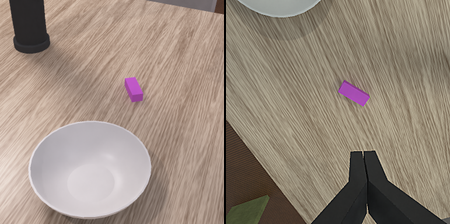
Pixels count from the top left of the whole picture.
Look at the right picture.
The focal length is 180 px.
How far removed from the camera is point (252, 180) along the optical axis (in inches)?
58.98

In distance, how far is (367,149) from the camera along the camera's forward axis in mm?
416

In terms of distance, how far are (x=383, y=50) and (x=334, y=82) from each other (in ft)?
0.369

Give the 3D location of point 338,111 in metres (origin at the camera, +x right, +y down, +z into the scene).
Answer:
(0.002, -0.001, 0.381)

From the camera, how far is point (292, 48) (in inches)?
13.15

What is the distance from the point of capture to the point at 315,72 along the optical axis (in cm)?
35.0

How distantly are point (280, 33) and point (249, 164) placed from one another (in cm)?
137.7

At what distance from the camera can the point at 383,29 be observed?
0.316m

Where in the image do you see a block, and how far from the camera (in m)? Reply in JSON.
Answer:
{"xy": [353, 93], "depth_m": 0.344}

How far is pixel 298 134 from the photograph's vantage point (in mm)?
407

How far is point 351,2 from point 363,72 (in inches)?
4.78

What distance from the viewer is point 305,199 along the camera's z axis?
1.596 ft

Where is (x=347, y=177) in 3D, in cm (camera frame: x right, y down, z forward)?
(2.5, 16.7, 45.2)

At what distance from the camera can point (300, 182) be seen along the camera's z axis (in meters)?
0.462
